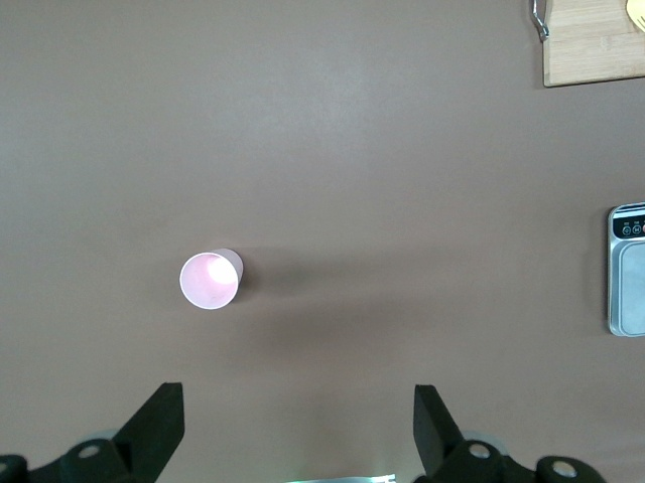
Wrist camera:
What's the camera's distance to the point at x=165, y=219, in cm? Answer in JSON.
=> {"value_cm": 57.1}
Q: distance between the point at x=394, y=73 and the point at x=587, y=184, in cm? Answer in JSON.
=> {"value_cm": 32.3}
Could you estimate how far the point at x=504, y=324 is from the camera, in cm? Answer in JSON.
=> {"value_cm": 60.6}
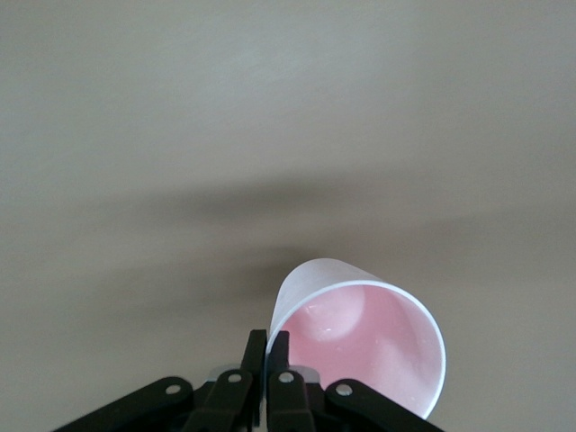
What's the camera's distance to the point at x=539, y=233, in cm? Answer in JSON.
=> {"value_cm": 32.2}
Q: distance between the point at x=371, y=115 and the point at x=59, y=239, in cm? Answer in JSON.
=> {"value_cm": 27.8}
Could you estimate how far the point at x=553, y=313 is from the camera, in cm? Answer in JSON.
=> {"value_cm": 34.7}
